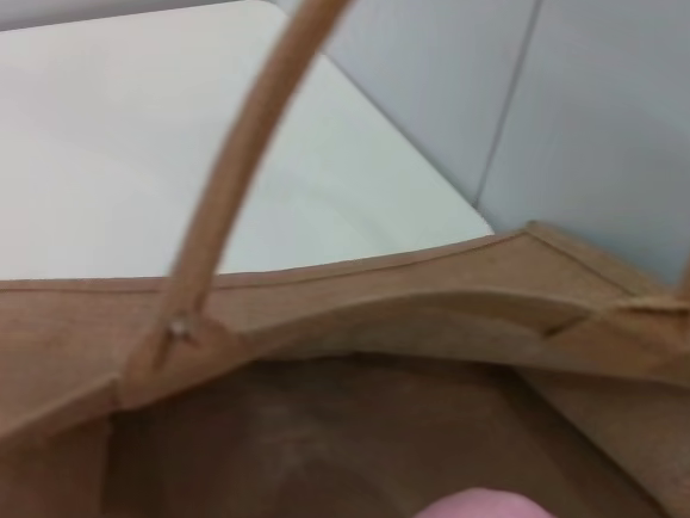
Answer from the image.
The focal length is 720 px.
Input: Give me the depth of the bag at (310, 371). Give it in m.
Output: About 0.400m.
Input: When you look at this photo, can you tell me which of the two, pixel (389, 511) or pixel (458, 113), is positioned farther away from the camera that took it?
Output: Pixel (458, 113).
Input: Say whether pixel (483, 415) sits closer to the lens than pixel (69, 235) does.
Output: Yes.
Input: How much more depth does pixel (140, 2) have than pixel (396, 32)? Give it in m.
Output: About 0.148m.
Input: Looking at this photo, what's the depth of pixel (61, 152)? Give it in m.
Output: About 0.543m.
